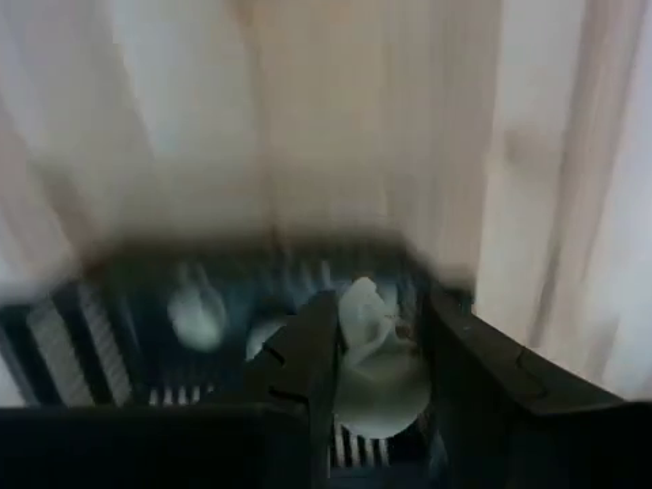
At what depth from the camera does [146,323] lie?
20.8 cm

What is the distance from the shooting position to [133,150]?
0.17 m

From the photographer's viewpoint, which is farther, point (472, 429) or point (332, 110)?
point (332, 110)

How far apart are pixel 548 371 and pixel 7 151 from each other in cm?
19.0

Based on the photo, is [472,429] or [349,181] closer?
[472,429]

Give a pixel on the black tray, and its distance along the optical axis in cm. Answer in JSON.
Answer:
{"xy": [136, 341], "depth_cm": 21.2}

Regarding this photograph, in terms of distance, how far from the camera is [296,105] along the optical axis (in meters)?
0.17

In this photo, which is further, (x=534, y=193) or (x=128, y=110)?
(x=534, y=193)

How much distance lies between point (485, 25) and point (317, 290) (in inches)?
4.99

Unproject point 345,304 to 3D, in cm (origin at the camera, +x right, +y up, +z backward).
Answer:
(0.5, -1.5, -11.2)

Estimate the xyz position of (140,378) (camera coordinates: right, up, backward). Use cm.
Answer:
(-9.1, -6.6, -22.2)

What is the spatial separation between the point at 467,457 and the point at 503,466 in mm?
14

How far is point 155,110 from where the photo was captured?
164 mm

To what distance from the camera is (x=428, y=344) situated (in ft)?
0.32

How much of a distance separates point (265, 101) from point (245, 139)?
0.054 feet

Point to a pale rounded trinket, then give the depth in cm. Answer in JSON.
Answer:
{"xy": [378, 326], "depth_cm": 10.8}

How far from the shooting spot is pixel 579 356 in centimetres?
24.3

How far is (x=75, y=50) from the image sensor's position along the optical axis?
0.500 feet

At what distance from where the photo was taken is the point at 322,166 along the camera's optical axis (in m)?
0.18
